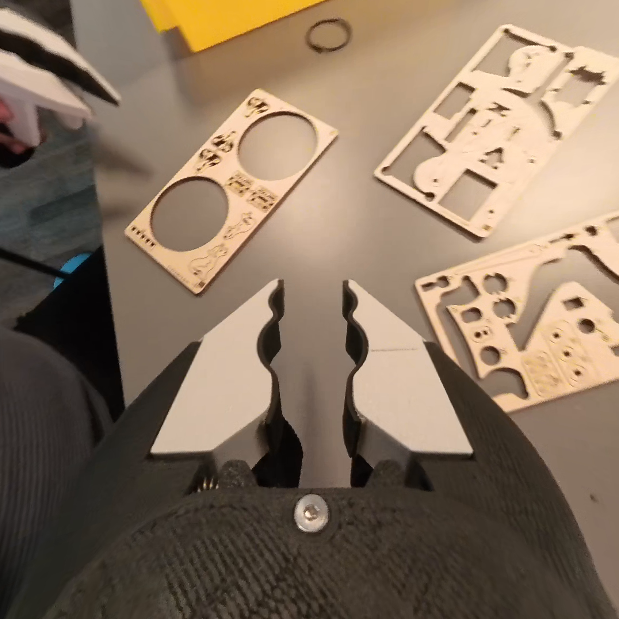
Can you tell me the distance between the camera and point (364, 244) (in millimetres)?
206

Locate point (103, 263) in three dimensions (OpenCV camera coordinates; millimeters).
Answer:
(-259, -57, 377)

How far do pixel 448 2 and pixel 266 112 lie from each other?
7.10 inches

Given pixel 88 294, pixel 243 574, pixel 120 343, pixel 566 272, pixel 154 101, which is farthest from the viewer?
pixel 88 294

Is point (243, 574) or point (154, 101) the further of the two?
point (154, 101)

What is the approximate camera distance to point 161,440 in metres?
0.067

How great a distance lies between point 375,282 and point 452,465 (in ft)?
0.481

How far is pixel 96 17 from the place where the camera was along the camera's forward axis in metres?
0.321

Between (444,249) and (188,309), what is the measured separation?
0.603 ft

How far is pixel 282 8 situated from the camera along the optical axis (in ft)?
0.871

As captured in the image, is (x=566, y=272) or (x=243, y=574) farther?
(x=566, y=272)

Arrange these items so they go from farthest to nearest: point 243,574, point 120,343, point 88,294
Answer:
point 88,294, point 120,343, point 243,574

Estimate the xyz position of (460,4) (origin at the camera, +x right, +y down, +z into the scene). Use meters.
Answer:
(0.127, -0.256, 0.244)

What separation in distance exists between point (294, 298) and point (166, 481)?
0.152 meters

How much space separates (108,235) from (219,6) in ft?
0.709

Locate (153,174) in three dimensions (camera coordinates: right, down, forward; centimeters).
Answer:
(-13.3, -11.5, 25.3)

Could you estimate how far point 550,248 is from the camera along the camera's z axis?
181 mm

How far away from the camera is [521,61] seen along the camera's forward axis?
0.714 ft

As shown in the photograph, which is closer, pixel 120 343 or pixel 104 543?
pixel 104 543

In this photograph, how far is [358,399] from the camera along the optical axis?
7.5 cm

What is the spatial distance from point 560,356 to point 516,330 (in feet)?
0.083

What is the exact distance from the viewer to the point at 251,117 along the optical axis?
24.8 cm

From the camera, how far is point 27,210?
1192 mm
